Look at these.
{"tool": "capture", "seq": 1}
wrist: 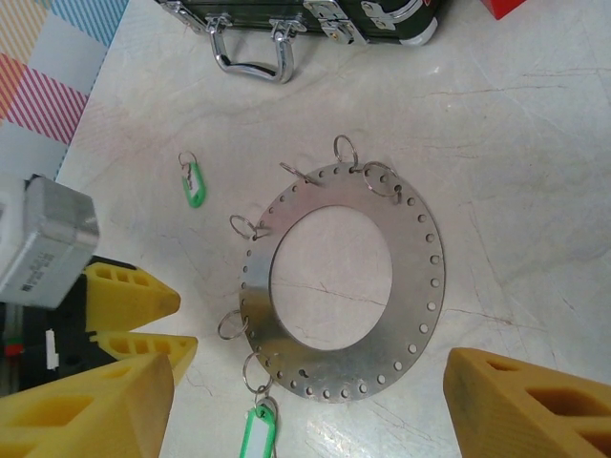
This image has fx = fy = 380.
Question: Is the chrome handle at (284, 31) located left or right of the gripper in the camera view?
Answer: left

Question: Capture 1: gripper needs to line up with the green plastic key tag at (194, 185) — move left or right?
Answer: left

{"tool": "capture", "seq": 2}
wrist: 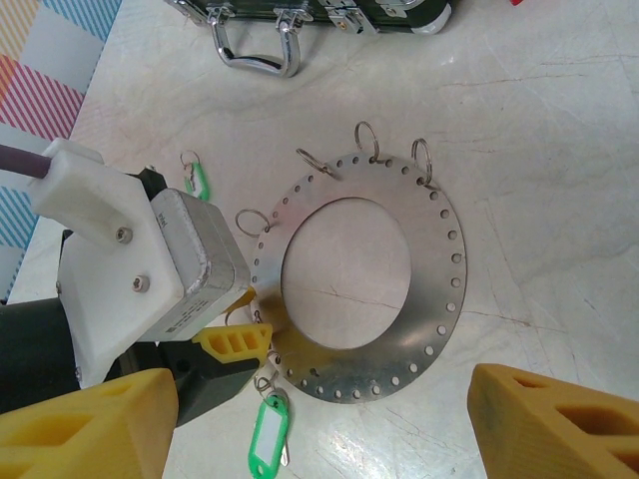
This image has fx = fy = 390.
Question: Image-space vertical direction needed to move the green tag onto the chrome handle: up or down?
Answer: up

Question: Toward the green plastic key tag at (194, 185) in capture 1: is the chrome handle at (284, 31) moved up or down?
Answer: down

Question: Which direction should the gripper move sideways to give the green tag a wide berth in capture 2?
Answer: right

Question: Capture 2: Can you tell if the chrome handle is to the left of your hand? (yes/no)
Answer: yes

